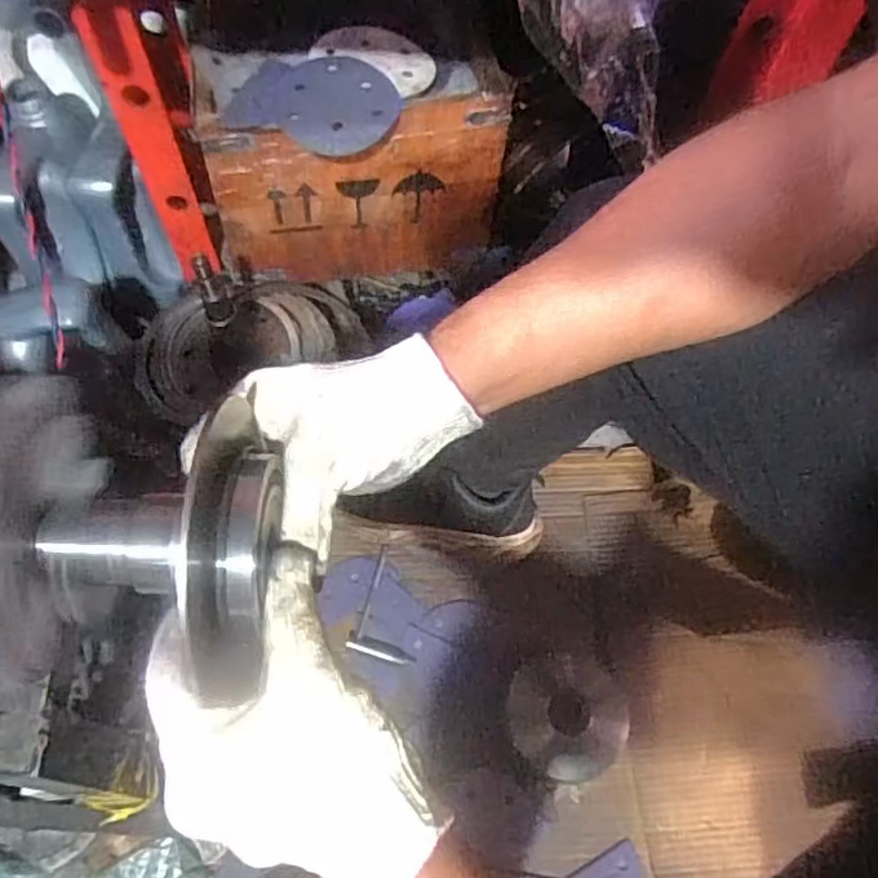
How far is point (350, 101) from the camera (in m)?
0.659
